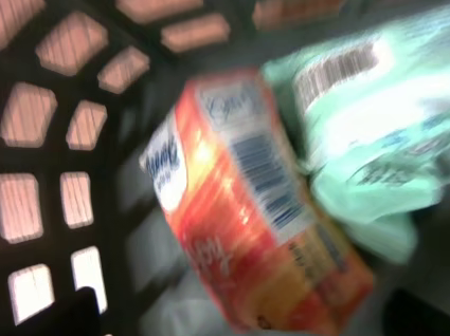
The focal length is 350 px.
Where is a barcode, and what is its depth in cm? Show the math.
Location: (346, 64)
Edge pixels: (296, 96), (372, 46)
Apparent span = √((372 − 296)² + (96 − 46)²) = 91 px
Actual span ≈ 2.5 cm
Depth = focal length × actual span ÷ apparent span = 350 × 2.5 ÷ 91 = 9.6 cm
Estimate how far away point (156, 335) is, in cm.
14.7
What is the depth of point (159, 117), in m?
0.138
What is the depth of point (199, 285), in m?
0.144
